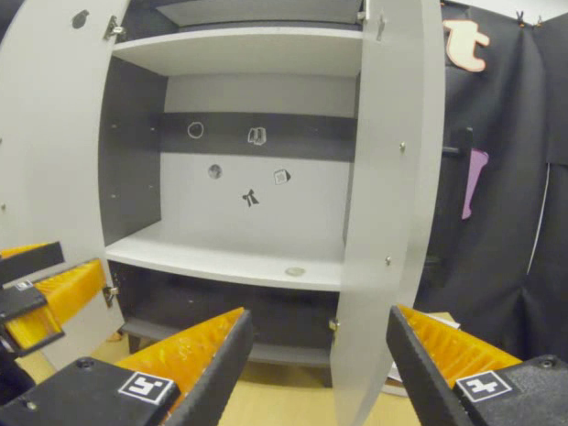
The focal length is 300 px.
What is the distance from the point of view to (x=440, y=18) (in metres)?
0.134

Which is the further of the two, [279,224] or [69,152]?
[279,224]

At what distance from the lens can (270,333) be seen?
0.637 meters

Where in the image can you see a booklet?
(449,318)

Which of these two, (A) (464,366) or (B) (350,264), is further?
(B) (350,264)

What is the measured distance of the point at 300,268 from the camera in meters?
0.536

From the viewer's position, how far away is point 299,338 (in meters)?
0.622

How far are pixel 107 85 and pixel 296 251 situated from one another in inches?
22.04

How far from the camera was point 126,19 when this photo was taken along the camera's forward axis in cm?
41.3

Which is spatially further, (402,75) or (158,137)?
(158,137)

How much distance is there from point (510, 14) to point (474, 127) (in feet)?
2.253

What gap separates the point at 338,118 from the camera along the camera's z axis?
2.120ft

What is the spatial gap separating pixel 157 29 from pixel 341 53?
0.464 m

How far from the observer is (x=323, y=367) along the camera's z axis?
1.941 ft

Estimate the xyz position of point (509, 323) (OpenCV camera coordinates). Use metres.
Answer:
(0.962, 0.574, 0.906)

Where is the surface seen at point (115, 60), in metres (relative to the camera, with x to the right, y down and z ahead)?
(-0.355, -0.342, 0.445)

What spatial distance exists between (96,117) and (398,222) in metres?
0.550

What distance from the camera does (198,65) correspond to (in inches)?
22.58
